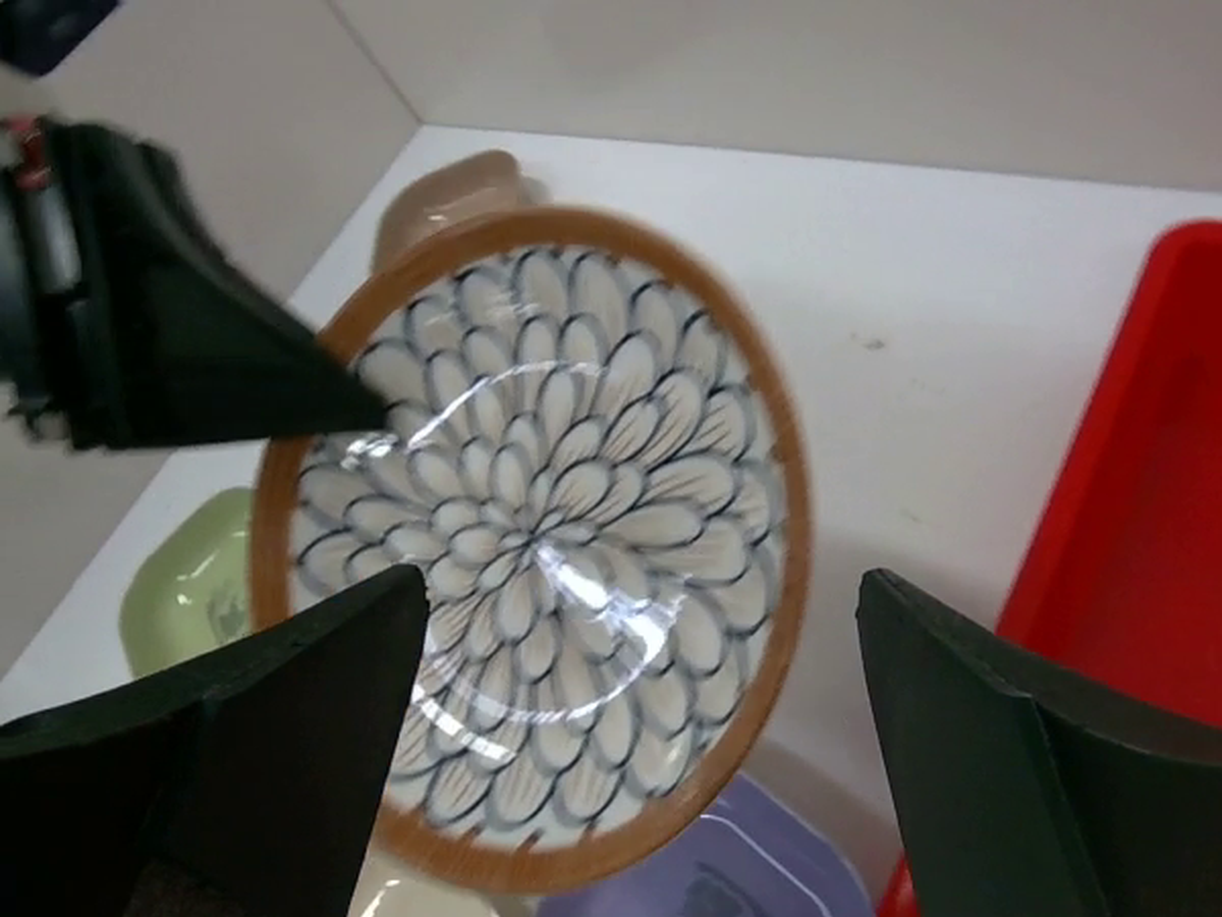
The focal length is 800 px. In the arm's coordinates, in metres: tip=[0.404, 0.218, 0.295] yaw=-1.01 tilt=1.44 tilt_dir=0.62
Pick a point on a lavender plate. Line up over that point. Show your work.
Lavender plate: at (748, 897)
Where the gripper would land: (751, 689)
Offset right in the picture ≈ -0.070 m
Offset up in the picture ≈ -0.032 m
Picture right, in the arm's axes = (cos(yaw), sin(yaw)) = (cos(-1.01), sin(-1.01)) = (0.532, -0.847)
Picture up, in the arm's axes = (-sin(yaw), cos(yaw)) = (0.847, 0.532)
Move = offset right * picture right + offset up * picture up = -0.070 * (0.532, -0.847) + (-0.032) * (0.847, 0.532) = (-0.064, 0.042) m
Goal = tip + move = (0.404, 0.218) + (-0.064, 0.042) = (0.340, 0.260) m
Length of the move = sqrt((-0.064)^2 + 0.042^2) = 0.077 m
Lined up already (within 0.02 m)? 0.077 >= 0.02, so no
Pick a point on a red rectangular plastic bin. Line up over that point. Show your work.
Red rectangular plastic bin: at (1161, 579)
Where the gripper would land: (751, 689)
Offset right in the picture ≈ 0.137 m
Offset up in the picture ≈ 0.094 m
Picture right, in the arm's axes = (cos(yaw), sin(yaw)) = (cos(-1.01), sin(-1.01)) = (0.532, -0.847)
Picture up, in the arm's axes = (-sin(yaw), cos(yaw)) = (0.847, 0.532)
Move = offset right * picture right + offset up * picture up = 0.137 * (0.532, -0.847) + 0.094 * (0.847, 0.532) = (0.153, -0.066) m
Goal = tip + move = (0.404, 0.218) + (0.153, -0.066) = (0.557, 0.152) m
Length of the move = sqrt(0.153^2 + (-0.066)^2) = 0.167 m
Lined up already (within 0.02 m)? 0.167 >= 0.02, so no
